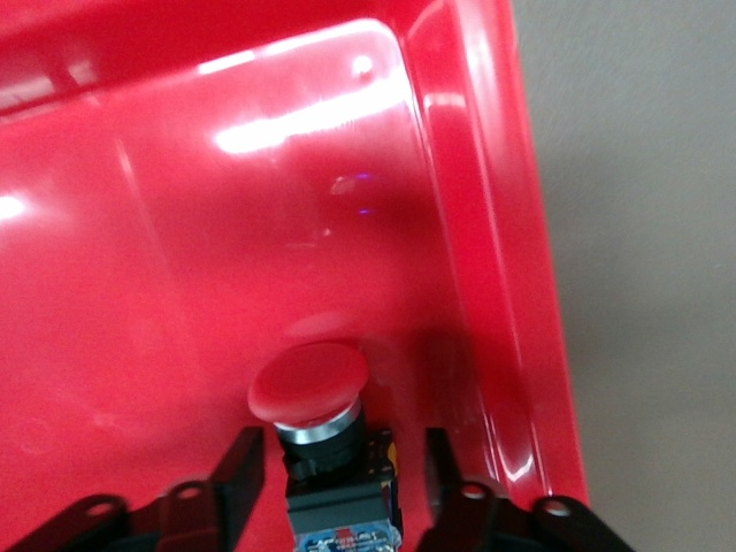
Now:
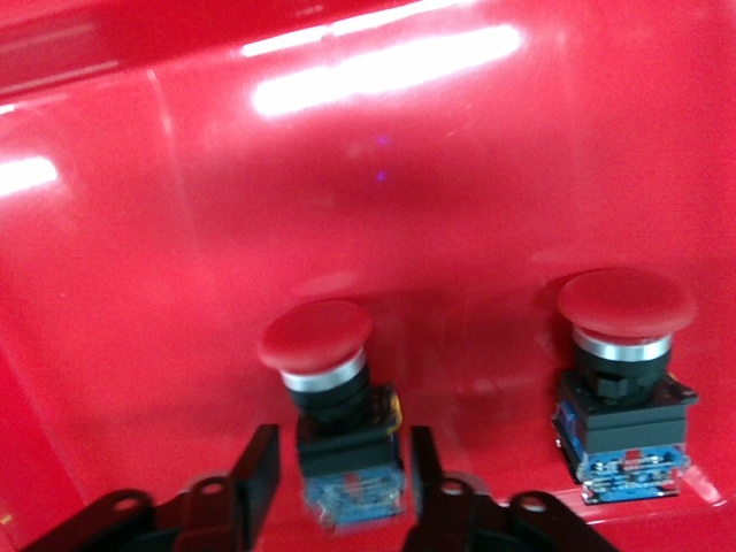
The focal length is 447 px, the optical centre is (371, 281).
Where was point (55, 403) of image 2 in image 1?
out of view
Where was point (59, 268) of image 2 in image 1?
out of view
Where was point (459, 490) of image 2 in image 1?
on the gripper
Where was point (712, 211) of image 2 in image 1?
[408, 284]
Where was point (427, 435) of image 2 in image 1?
on the gripper
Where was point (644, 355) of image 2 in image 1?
[319, 439]
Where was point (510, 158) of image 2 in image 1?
[199, 244]
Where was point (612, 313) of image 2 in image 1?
[289, 396]
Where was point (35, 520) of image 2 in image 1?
out of view
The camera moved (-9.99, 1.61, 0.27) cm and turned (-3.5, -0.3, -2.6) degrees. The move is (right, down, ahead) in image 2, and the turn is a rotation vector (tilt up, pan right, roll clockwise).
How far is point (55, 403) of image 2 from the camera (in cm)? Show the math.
In image 1: out of view, so can't triangulate
Depth by eye ≈ 18.1 cm
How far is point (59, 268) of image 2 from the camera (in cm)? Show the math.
In image 1: out of view, so can't triangulate
Depth by eye ≈ 16.2 cm
